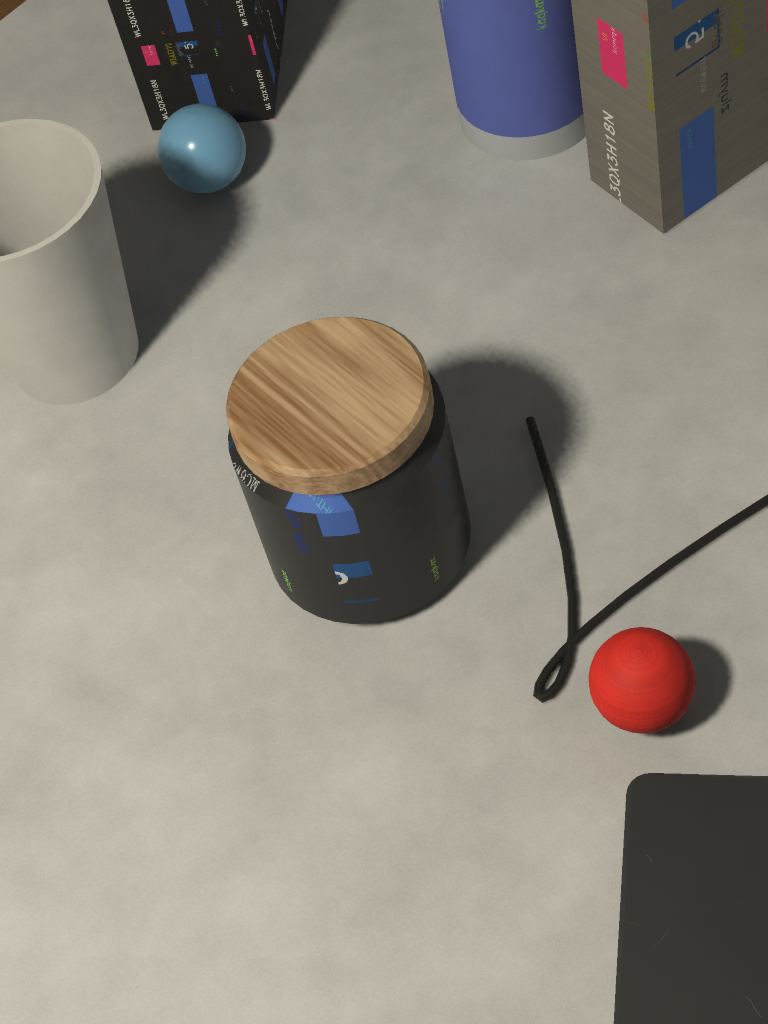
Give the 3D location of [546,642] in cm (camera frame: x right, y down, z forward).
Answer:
(6.4, 5.2, 77.2)

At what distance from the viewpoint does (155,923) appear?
28.64 inches

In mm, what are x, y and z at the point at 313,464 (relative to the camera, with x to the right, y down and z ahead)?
(-26, -17, 714)

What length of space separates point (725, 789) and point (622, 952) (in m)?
0.073

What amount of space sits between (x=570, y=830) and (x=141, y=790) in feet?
0.555

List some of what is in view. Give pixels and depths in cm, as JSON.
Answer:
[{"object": "jar", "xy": [349, 469], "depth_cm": 71.1}, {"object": "ball", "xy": [201, 148], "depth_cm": 92.5}]

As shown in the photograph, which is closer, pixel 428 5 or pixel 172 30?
pixel 172 30

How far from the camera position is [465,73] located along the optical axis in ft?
2.975

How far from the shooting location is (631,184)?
2.914ft

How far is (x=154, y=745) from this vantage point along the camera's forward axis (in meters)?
0.774

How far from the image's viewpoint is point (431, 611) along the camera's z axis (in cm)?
79.0

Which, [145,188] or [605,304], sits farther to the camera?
[145,188]

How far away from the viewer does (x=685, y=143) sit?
0.859 metres

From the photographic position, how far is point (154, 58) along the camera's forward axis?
37.50 inches

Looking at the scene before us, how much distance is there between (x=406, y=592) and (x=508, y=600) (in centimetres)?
4.4

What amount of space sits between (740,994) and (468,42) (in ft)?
1.468

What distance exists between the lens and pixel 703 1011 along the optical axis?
66.1 cm

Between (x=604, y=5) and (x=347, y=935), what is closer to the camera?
(x=347, y=935)
